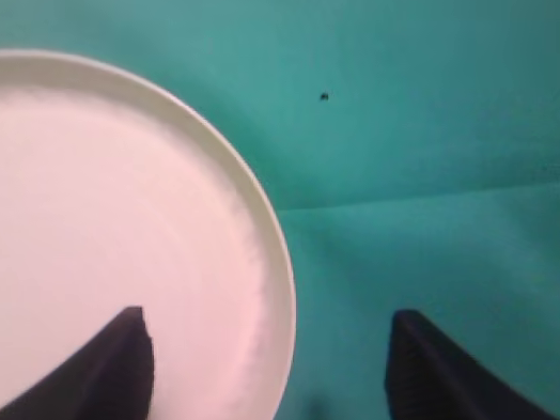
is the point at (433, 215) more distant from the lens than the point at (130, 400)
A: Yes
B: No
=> A
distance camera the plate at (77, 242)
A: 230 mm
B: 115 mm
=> A
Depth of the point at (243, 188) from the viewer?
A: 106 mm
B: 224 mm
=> B
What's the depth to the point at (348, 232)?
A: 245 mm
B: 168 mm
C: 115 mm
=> A
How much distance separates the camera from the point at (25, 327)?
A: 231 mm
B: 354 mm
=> A
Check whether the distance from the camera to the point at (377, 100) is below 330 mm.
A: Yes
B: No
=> A
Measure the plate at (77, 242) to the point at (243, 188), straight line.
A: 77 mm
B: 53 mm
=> A
